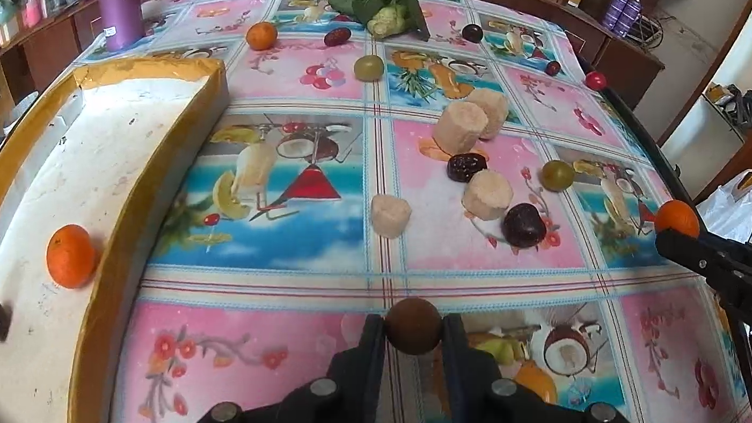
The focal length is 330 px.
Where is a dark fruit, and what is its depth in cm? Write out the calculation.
Location: (522, 226)
Edges: (512, 207), (532, 246)
Apparent span = sqrt((532 - 512)^2 + (246 - 207)^2) = 44 px
Actual span ≈ 2.6 cm
Depth = focal length * actual span / apparent span = 330 * 2.6 / 44 = 19.5 cm
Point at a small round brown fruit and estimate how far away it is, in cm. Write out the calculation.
Location: (411, 320)
Edges: (413, 297), (413, 355)
Apparent span = 355 - 297 = 58 px
Actual span ≈ 2.1 cm
Depth = focal length * actual span / apparent span = 330 * 2.1 / 58 = 11.9 cm
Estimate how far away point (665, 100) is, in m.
1.097
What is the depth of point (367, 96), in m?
0.248
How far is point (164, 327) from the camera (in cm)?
12.2
